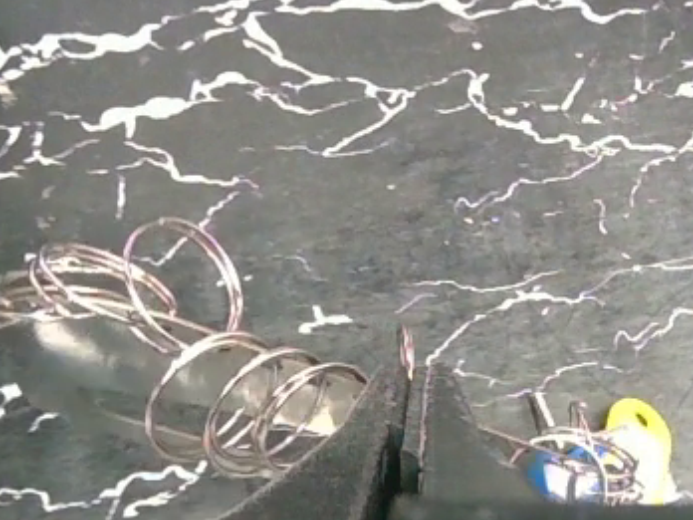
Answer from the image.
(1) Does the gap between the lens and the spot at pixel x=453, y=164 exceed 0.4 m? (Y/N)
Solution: N
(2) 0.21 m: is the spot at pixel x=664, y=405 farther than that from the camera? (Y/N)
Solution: Y
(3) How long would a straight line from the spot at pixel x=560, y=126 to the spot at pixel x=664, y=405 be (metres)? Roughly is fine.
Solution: 0.11 m
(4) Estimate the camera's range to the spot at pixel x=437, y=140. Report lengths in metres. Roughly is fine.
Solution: 0.31 m
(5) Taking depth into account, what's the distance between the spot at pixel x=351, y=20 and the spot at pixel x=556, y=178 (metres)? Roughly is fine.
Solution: 0.10 m
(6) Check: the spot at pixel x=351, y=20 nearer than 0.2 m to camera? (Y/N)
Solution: N
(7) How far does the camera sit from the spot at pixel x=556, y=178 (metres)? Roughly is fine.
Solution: 0.30 m
